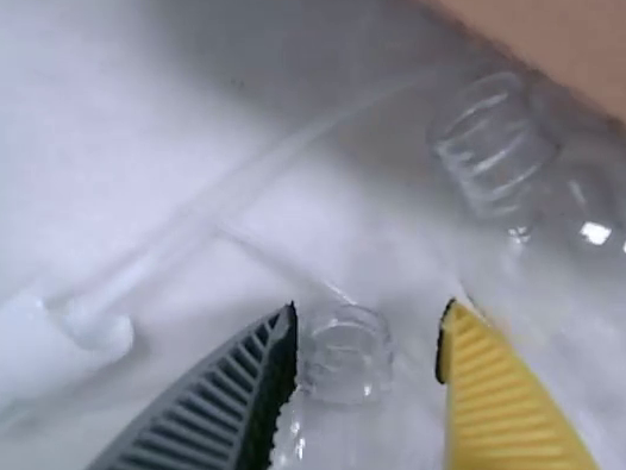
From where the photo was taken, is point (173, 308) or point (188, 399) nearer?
point (188, 399)

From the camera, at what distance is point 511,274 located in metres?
0.134

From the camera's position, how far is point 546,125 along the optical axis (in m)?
0.118

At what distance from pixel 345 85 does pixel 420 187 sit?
0.029 m

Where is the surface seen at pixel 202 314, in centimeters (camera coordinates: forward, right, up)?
(13.6, -2.8, -2.0)

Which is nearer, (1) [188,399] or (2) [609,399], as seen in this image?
(1) [188,399]

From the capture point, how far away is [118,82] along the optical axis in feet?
0.372

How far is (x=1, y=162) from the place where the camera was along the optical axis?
0.120 m

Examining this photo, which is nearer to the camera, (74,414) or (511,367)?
(511,367)

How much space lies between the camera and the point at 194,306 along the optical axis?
0.135 meters

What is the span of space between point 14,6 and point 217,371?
8.1cm

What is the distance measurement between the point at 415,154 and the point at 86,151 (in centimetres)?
7.2

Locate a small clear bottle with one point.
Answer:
(346, 357)

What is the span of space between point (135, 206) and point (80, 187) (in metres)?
0.012

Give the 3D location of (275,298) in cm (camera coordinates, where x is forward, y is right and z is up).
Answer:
(13.5, -0.9, -1.6)

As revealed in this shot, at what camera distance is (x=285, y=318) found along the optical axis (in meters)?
0.128

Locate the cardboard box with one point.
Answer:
(577, 38)

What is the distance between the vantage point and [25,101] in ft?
0.377

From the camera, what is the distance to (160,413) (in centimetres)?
9.5
